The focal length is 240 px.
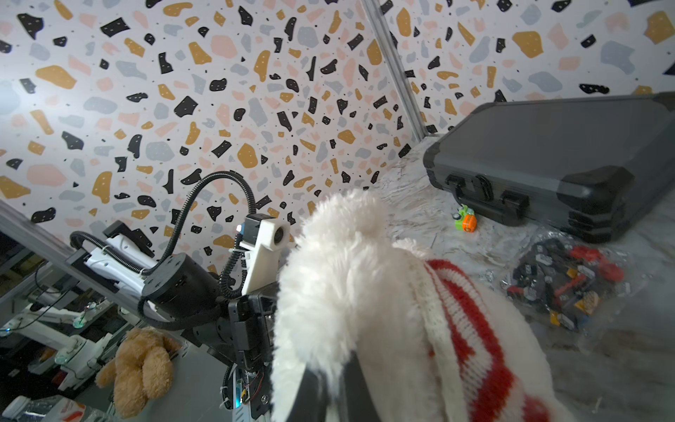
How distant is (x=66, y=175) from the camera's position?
1.847 ft

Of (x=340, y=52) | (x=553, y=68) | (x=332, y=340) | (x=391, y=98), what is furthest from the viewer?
(x=391, y=98)

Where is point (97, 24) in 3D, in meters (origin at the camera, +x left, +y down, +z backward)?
(0.527, -0.386, -0.532)

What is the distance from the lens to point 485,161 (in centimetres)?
42.1

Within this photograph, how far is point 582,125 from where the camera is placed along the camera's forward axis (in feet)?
1.183

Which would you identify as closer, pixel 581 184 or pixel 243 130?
pixel 581 184

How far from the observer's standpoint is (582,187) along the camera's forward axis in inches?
11.56

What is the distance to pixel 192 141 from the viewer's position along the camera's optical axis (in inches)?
25.42

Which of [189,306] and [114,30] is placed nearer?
[189,306]

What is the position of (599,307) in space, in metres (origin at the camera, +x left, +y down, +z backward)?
(-0.304, 0.106, -0.270)

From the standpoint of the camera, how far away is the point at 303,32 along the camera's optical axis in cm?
68.1

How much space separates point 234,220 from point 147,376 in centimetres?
42.0

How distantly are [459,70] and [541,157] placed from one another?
0.381 meters

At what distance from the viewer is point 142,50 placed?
570 millimetres

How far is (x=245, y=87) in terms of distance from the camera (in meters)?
0.664

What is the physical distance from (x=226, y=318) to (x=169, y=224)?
51.8 centimetres

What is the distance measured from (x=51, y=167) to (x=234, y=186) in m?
0.393

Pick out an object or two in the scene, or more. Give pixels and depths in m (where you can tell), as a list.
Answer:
- brown plush (139, 365): 0.629 m
- red-and-white striped knitted sweater (471, 321)
